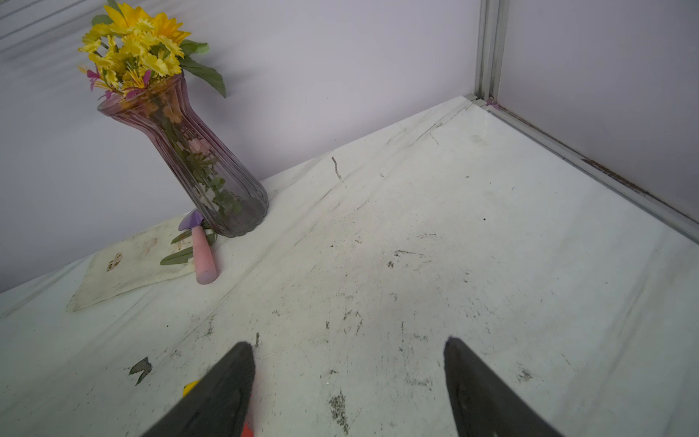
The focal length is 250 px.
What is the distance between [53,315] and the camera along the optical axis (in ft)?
1.34

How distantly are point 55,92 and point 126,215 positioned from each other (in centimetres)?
21.2

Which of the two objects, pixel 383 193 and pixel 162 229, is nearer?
pixel 383 193

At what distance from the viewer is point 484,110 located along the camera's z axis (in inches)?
16.82

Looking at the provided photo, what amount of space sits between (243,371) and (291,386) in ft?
0.61

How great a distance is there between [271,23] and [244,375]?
0.43m

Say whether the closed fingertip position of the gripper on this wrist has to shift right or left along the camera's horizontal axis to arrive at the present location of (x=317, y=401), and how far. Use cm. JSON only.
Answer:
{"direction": "left", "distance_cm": 2.5}

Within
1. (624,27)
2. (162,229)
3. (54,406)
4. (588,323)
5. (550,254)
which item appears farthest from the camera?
(162,229)

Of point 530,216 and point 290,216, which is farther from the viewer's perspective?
point 290,216

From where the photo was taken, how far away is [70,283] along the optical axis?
1.485ft

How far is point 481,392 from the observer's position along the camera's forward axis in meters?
0.07

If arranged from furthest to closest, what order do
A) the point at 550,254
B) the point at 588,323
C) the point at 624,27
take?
the point at 624,27 > the point at 550,254 > the point at 588,323

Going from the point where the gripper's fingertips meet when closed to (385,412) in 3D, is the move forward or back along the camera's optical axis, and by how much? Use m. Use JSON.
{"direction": "forward", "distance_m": 0.112}

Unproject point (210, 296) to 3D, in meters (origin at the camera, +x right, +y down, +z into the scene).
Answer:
(-0.186, 0.111, 0.338)

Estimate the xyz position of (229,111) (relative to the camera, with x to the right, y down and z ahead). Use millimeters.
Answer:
(-199, -159, 421)

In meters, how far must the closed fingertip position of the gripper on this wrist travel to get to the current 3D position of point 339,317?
0.18

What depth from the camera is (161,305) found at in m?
0.35

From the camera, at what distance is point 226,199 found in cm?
36.0

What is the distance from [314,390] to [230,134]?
1.302 feet

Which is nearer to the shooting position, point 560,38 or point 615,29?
point 615,29

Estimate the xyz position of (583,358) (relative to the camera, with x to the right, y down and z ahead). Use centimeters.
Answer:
(18.7, 10.9, 19.3)

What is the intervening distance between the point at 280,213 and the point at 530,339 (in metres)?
0.35

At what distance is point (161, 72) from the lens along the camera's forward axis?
9.63 inches

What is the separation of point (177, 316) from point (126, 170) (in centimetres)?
27.7

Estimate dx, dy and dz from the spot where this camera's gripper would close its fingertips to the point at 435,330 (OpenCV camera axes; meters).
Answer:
(0.087, 0.056, 0.140)

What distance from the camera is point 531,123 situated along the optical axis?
1.428 feet

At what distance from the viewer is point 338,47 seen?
40.5 centimetres
